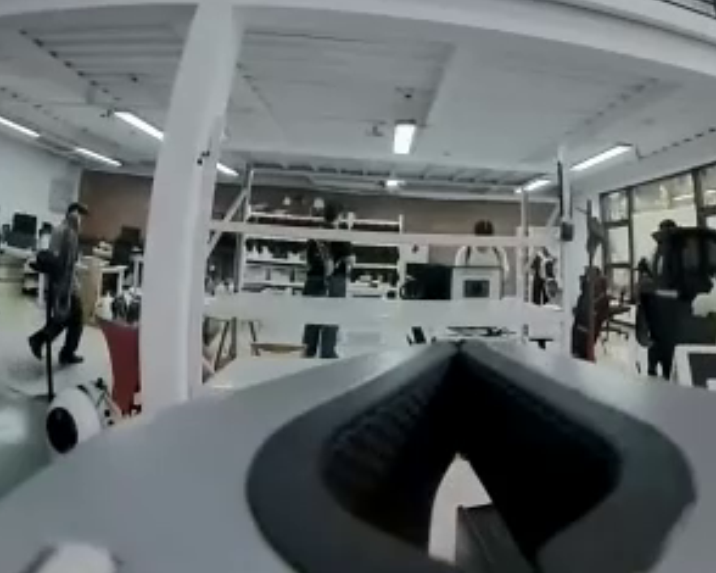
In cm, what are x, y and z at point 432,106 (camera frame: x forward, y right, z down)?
(309.8, 64.1, -166.1)

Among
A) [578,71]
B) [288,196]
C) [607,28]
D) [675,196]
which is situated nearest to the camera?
[607,28]

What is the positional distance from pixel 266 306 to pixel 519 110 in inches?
119.76

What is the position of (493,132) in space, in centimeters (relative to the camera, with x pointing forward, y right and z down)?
(395.9, 159.6, -182.0)

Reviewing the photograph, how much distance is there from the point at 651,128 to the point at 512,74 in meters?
2.387

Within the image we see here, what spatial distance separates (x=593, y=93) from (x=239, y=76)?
11.368 feet

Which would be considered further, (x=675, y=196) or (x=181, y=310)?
(x=675, y=196)

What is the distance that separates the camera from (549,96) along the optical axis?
9.300 ft

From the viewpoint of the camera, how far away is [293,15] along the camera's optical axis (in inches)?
71.99

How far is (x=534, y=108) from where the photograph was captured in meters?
3.140

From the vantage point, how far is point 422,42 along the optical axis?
7.653ft

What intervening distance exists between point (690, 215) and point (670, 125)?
1.829 m

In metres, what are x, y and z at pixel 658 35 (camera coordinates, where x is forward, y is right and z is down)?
(1.568, 2.055, -1.657)

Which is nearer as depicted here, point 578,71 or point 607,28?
point 607,28

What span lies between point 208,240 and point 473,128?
10.560ft

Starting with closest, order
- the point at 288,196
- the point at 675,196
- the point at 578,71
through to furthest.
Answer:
1. the point at 578,71
2. the point at 675,196
3. the point at 288,196

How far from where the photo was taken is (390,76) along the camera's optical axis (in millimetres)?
2940

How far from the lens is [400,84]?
3.055 meters

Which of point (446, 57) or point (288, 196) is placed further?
point (288, 196)

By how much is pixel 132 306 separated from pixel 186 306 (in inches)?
184.94

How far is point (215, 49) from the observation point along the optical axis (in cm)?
179.3

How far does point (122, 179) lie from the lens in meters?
6.812

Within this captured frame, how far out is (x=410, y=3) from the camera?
1682mm
